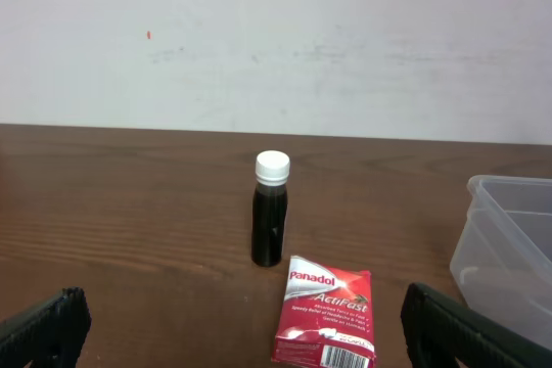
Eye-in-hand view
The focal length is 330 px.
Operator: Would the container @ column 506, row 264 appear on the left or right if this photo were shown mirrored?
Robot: left
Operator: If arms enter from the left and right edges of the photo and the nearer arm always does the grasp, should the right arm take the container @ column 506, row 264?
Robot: yes
